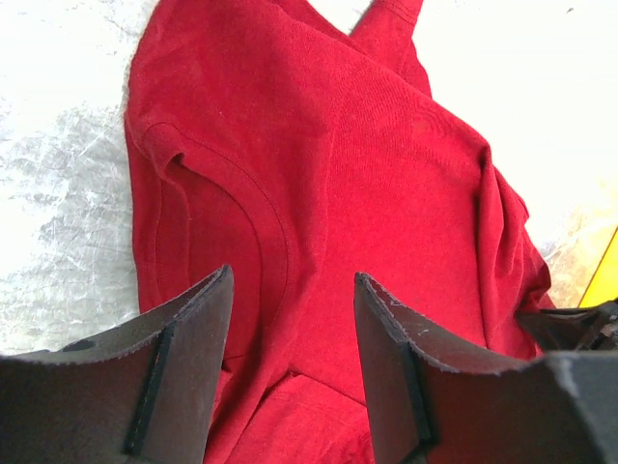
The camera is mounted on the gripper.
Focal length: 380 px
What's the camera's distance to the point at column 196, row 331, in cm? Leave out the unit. 10.2
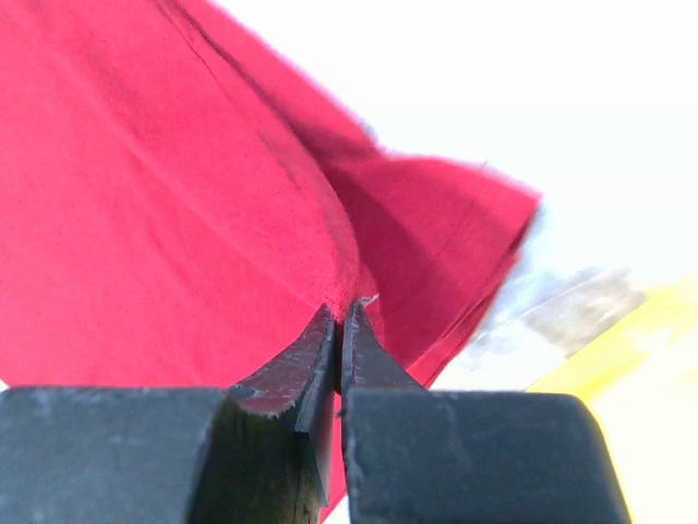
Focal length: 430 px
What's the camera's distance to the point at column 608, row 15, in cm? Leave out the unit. 19.1
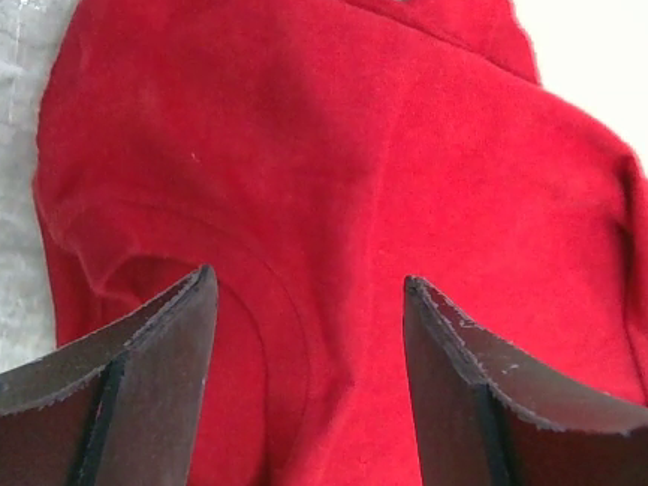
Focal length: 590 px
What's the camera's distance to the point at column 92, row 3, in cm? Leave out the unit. 17.2
